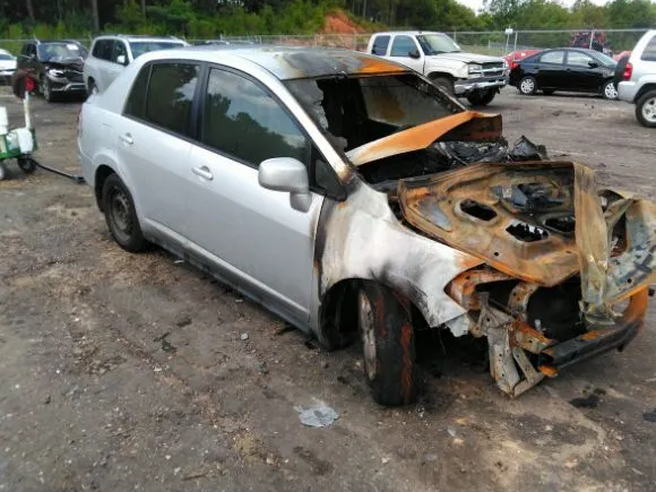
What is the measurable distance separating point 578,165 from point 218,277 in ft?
7.93

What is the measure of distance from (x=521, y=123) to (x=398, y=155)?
1027 cm

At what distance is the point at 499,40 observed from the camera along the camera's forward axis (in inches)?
1150

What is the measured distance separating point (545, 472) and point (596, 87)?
17.1 metres

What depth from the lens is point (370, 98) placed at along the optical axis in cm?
419

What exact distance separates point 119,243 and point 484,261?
3749 millimetres

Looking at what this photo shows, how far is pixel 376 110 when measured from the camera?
4.23m

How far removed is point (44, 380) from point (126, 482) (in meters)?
1.11

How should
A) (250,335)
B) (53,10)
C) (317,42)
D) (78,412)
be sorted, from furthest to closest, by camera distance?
1. (53,10)
2. (317,42)
3. (250,335)
4. (78,412)

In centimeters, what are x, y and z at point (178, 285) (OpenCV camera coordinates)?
(-119, 31, 472)

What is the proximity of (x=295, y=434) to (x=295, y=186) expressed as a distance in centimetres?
127

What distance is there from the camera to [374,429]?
3.02 metres

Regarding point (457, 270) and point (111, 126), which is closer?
point (457, 270)

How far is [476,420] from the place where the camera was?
3092mm

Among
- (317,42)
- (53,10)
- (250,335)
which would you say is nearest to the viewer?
(250,335)

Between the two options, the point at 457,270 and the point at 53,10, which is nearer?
the point at 457,270

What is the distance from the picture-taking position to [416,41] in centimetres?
1492

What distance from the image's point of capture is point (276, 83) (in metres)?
3.57

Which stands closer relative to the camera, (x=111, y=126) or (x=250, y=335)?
(x=250, y=335)

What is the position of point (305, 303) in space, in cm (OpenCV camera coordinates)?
(-13, 33, 343)

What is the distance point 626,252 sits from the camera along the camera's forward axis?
3.01 metres

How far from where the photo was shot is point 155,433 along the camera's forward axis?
3.01m

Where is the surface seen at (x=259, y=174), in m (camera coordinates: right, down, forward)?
(-0.36, -0.38, 3.16)
